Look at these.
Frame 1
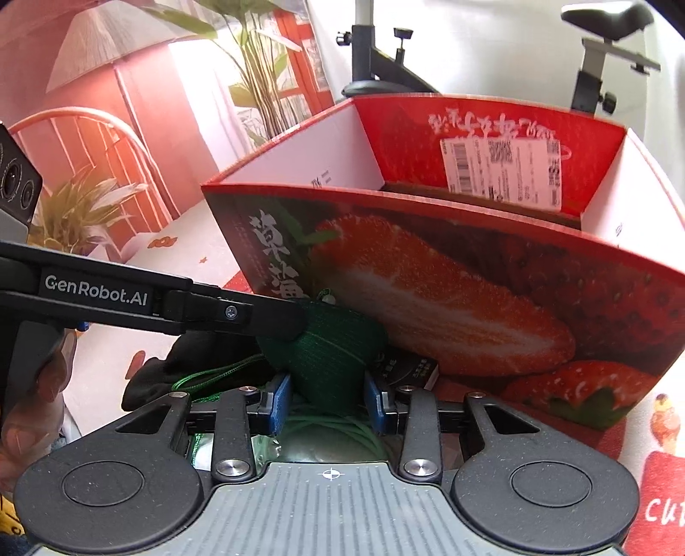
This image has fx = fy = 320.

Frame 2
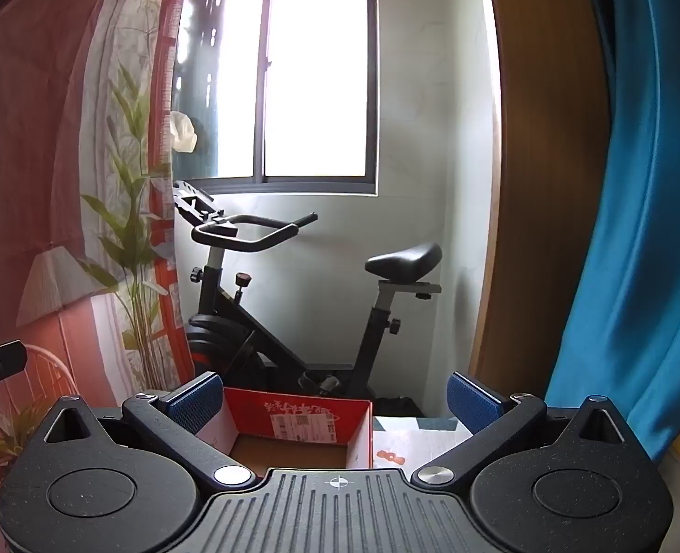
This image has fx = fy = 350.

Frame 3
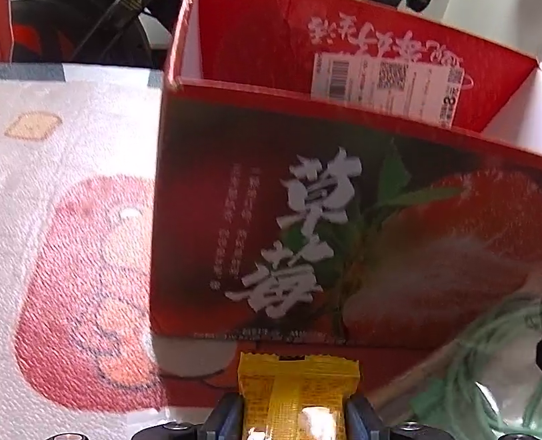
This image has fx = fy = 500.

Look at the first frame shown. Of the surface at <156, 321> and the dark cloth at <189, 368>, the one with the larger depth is the dark cloth at <189, 368>.
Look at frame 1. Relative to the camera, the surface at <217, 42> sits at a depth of 42.3 cm.
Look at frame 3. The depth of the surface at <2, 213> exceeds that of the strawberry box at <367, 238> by 7.3 cm.
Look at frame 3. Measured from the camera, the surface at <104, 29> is 75.3 cm away.
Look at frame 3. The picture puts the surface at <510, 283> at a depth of 22.6 cm.
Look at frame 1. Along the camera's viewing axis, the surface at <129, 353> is 28.8 cm out.
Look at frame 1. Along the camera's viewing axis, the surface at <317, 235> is 16.7 cm out.
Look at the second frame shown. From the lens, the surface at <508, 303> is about 71.8 cm away.
